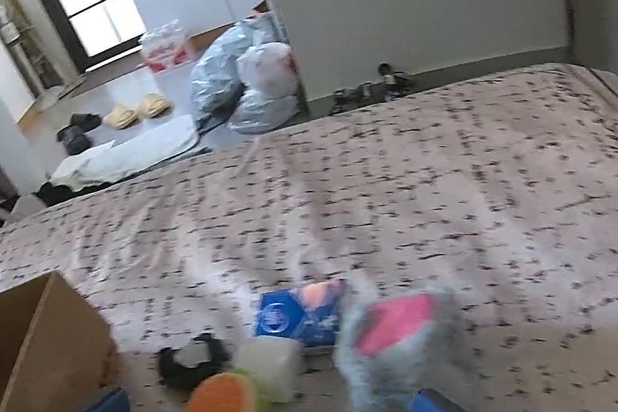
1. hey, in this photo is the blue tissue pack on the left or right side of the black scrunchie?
right
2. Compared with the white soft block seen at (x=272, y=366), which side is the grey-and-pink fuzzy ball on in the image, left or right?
right
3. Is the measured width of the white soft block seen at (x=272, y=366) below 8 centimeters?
yes
